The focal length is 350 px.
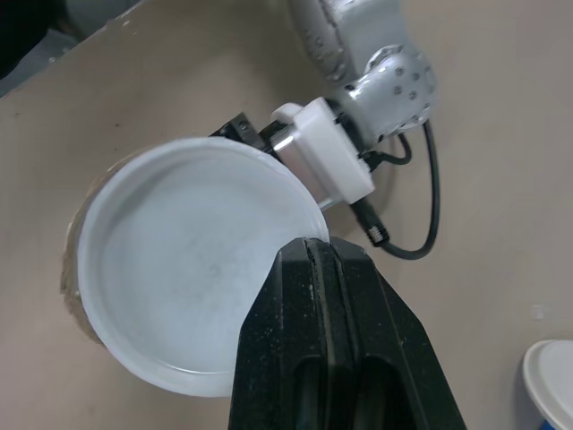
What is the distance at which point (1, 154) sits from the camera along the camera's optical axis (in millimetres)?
204

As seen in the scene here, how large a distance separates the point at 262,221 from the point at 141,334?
0.046 metres

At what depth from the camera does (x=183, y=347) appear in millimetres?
98

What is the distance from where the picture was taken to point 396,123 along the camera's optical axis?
196 millimetres

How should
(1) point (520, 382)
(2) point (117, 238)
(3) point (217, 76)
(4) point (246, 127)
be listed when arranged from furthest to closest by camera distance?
(1) point (520, 382) → (3) point (217, 76) → (4) point (246, 127) → (2) point (117, 238)

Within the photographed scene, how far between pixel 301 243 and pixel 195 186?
3.6 cm

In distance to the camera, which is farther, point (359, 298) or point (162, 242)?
point (162, 242)

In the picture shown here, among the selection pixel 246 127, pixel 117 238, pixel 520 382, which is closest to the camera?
pixel 117 238

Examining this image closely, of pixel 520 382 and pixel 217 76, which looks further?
pixel 520 382

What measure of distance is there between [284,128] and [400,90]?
0.071m

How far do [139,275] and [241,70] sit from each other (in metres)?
0.204

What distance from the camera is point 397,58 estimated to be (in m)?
0.189

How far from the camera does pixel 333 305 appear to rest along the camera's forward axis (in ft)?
0.214

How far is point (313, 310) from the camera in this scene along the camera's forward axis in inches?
2.51

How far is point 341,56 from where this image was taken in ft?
0.650

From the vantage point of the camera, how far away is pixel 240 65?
0.258 meters

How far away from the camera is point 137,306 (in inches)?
3.77

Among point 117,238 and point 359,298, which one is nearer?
point 359,298

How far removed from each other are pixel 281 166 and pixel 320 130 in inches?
2.65

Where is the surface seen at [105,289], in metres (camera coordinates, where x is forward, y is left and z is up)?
(0.091, 0.048, -0.019)

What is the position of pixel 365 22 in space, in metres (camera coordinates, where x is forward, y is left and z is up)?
(0.190, -0.042, 0.106)

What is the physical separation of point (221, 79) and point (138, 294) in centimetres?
19.8

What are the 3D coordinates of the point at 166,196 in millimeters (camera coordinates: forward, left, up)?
(97, 34, 5)
